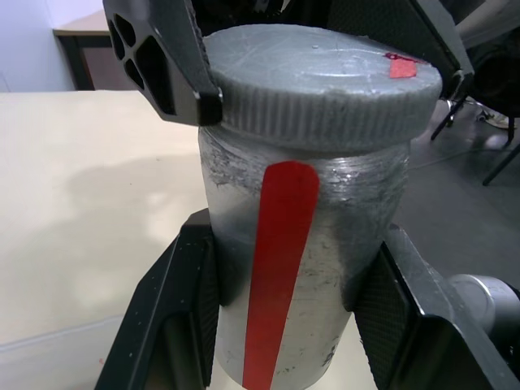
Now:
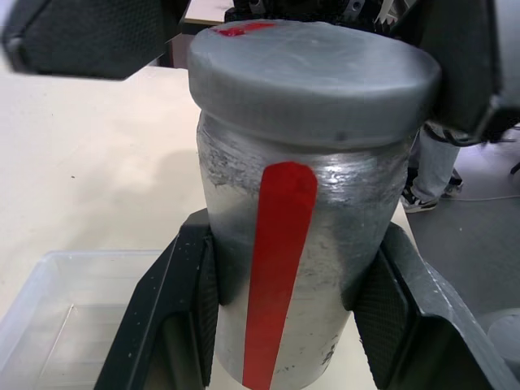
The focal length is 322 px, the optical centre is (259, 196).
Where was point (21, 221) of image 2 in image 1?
out of view
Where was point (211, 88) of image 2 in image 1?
moved
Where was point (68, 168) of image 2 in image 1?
out of view
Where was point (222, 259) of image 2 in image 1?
on the gripper
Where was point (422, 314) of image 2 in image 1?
on the gripper
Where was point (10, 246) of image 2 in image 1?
out of view
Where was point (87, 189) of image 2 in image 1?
out of view
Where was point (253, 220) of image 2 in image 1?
on the gripper
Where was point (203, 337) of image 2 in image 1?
on the gripper
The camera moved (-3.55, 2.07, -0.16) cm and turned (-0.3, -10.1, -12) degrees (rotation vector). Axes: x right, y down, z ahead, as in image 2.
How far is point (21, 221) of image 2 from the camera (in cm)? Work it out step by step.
In image 1: out of view, so can't triangulate
Depth by eye ≈ 27.5 cm
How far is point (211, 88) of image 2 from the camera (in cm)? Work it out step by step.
In image 1: it moved, so can't triangulate
Depth by eye ≈ 5.5 cm
